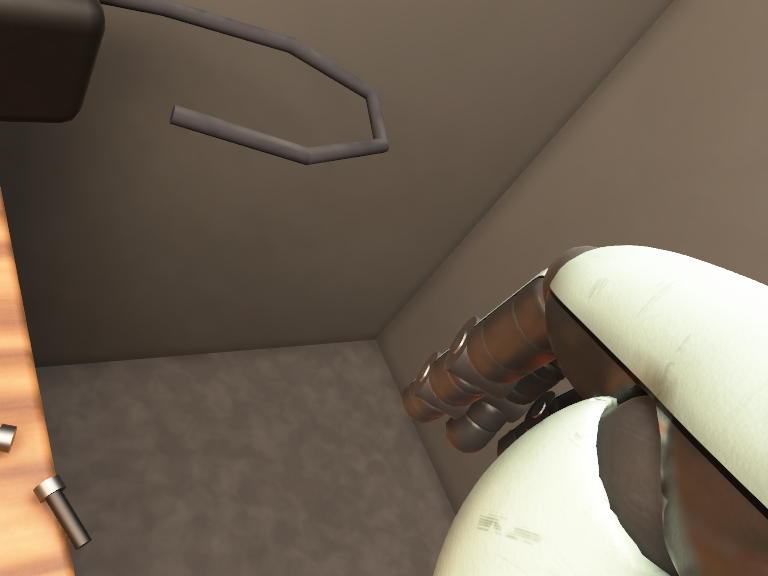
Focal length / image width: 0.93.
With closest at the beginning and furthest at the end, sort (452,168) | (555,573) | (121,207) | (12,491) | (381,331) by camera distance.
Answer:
(555,573), (12,491), (121,207), (452,168), (381,331)

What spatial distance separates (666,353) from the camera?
8.7 cm

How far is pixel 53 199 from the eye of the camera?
0.98 m

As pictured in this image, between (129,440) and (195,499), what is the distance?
0.528ft

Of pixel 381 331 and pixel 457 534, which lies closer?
pixel 457 534

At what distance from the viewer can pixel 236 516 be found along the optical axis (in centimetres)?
131.2

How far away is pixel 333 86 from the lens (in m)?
1.01

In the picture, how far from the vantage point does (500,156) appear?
1325mm

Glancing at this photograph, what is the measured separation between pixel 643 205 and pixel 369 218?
47.9 centimetres

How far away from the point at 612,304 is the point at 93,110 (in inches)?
35.35

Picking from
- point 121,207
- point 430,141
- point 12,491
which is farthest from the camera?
point 430,141

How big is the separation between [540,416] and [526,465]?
12.0 cm

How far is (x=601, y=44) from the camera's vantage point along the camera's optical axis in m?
1.17

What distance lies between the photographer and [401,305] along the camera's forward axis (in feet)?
5.51

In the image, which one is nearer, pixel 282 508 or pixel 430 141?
pixel 430 141

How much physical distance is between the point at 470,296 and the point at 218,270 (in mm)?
542

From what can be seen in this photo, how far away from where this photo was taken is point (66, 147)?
0.91 m

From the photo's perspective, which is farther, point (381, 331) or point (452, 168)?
point (381, 331)

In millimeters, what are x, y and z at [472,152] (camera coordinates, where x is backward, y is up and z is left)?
(-1279, 242, -158)

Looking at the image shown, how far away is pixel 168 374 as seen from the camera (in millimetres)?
1422

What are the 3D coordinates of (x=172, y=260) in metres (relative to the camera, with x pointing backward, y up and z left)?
(-1.192, 0.046, 0.353)

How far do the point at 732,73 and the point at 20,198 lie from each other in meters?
1.04

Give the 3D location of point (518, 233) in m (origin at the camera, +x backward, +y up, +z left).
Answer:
(-1.414, 0.108, -0.266)
